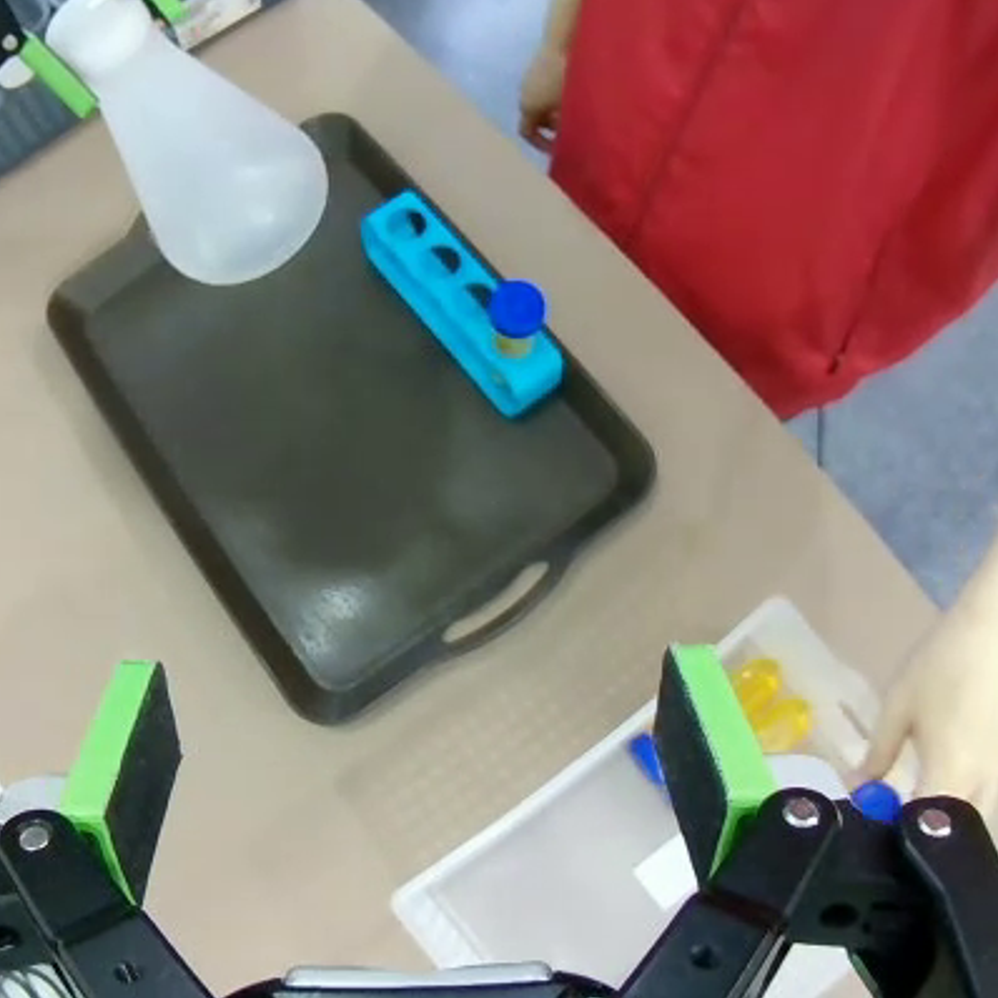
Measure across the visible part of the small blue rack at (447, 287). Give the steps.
Actual size ≈ 5.8 cm
Edges: (430, 328), (492, 273)
Size in the image = √((492 − 430)² + (328 − 273)²) = 83 px
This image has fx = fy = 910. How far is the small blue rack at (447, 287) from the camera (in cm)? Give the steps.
Distance = focal length × actual size ÷ size in the image = 910 × 5.8 ÷ 83 = 63.6 cm
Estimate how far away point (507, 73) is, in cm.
186.3
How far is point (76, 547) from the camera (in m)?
0.620
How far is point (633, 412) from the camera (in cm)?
62.3
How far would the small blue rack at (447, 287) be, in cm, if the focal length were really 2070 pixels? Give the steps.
Distance = focal length × actual size ÷ size in the image = 2070 × 5.8 ÷ 83 = 144.7 cm
